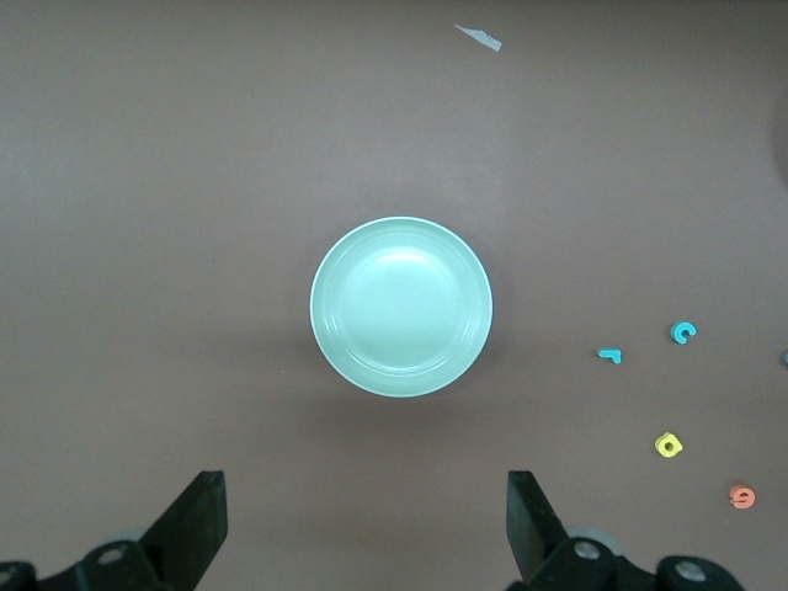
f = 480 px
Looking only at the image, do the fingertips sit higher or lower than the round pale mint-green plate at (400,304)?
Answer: In the image, the fingertips appear lower than the round pale mint-green plate at (400,304).
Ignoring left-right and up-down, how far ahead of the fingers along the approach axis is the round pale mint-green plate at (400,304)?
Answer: Something like 378mm.
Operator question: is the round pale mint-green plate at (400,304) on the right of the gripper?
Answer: yes
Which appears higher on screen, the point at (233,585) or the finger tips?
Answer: In the image, the finger tips appear higher than the point at (233,585).
